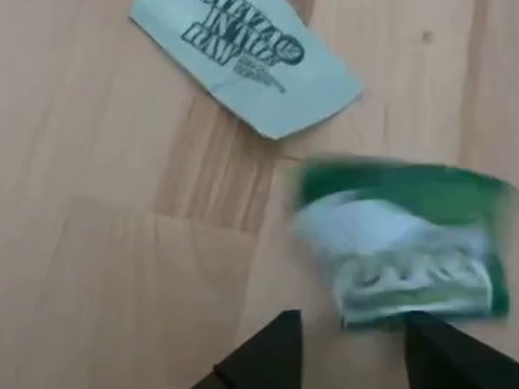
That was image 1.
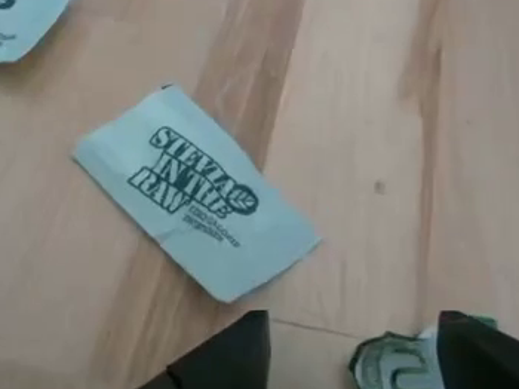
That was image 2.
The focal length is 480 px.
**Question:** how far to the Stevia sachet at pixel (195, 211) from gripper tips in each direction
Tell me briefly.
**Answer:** 3.9 cm left, 2.1 cm up and 2.2 cm forward, gripper frame.

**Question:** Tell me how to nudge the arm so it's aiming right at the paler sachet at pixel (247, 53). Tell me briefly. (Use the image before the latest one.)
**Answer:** The move is 2.6 cm left and 5.9 cm up.

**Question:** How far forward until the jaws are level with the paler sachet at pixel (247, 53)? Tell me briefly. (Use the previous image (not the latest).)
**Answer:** It's 4.2 cm.

